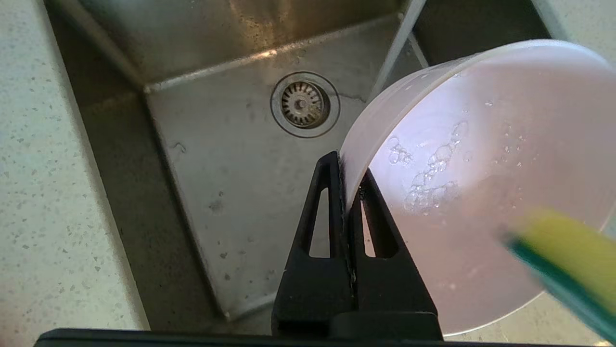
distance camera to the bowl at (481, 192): 17 centimeters
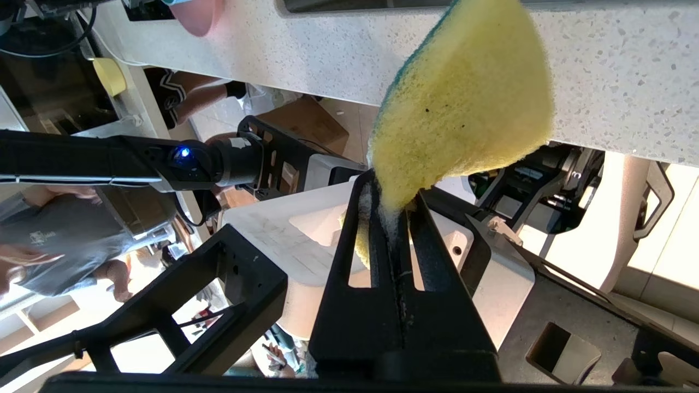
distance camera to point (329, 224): 42 centimeters
